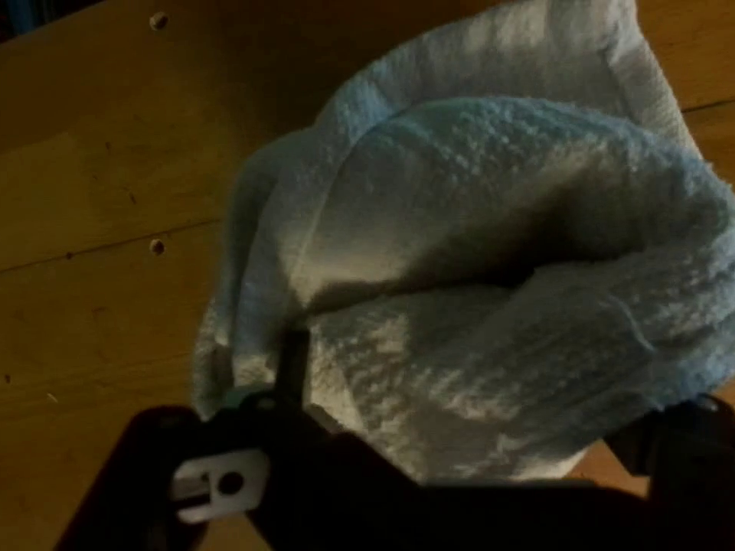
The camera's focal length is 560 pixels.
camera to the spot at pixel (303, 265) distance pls 14.7 cm
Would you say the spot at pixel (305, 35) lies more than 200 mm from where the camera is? Yes
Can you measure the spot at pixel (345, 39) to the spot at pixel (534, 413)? 23.0 cm
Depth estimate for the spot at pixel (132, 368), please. 36.8 cm
